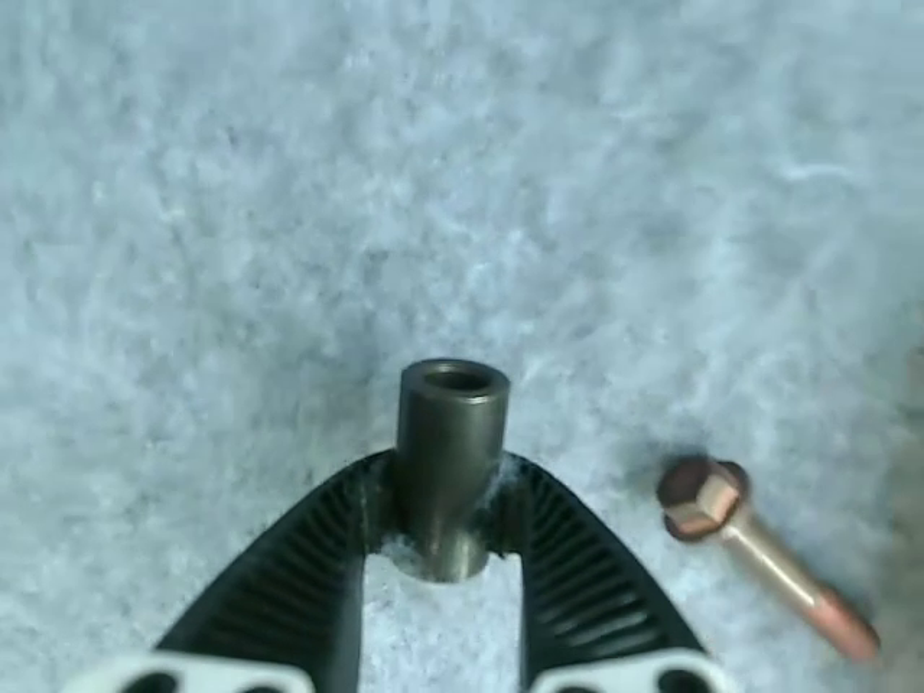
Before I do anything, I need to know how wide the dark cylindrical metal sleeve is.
About 0.017 metres
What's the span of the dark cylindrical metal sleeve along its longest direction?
About 0.039 metres
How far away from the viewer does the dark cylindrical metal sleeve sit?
About 0.104 metres
